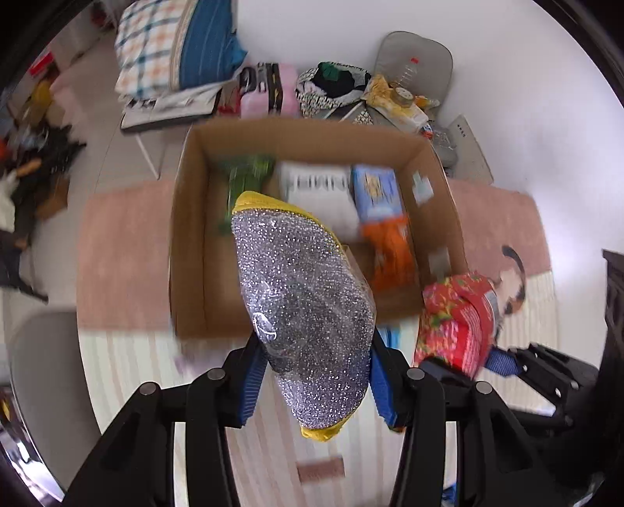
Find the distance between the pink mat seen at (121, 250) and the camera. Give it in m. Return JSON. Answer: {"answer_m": 0.29}
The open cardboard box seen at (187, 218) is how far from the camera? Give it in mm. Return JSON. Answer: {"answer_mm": 269}
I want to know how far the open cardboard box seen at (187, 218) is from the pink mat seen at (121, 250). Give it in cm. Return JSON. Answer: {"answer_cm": 15}
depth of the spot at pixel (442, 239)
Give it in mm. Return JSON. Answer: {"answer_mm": 285}
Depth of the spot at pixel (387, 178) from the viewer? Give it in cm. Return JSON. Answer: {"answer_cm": 35}
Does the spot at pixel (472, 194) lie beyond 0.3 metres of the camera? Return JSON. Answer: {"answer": true}
